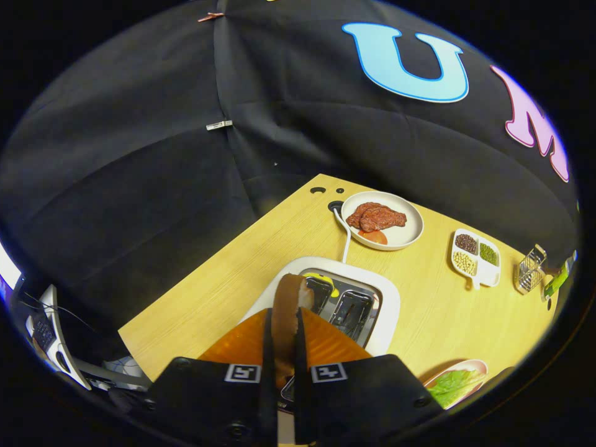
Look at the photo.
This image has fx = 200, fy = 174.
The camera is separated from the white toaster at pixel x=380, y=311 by 150 mm.
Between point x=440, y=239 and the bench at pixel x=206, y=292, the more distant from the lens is point x=440, y=239.
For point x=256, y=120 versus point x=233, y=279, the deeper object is point x=256, y=120.
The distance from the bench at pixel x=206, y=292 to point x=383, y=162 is 619 mm.
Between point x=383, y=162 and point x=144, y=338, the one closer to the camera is point x=144, y=338.
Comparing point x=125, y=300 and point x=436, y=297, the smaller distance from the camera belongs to point x=436, y=297.
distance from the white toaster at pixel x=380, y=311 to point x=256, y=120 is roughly 761 mm
